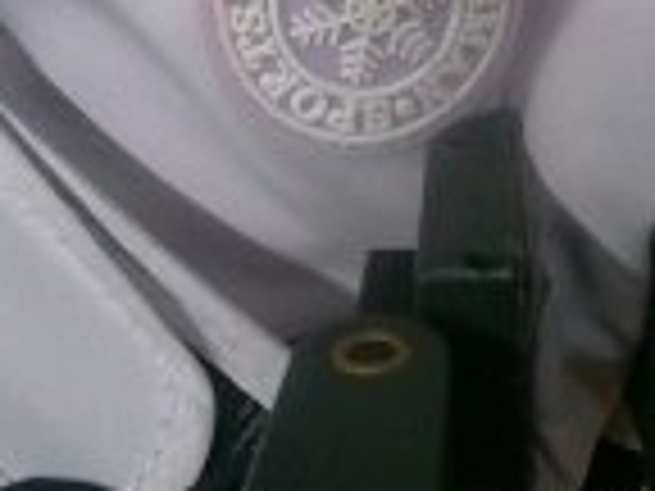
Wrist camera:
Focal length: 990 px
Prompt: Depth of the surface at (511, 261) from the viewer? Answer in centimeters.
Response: 7.7 centimeters

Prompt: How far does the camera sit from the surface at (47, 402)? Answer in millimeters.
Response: 96 millimeters

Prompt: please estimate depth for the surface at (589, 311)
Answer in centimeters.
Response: 9.4 centimeters

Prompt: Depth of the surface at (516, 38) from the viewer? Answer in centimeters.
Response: 9.1 centimeters

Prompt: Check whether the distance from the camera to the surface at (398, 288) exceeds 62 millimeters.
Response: yes

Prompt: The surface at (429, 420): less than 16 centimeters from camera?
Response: yes

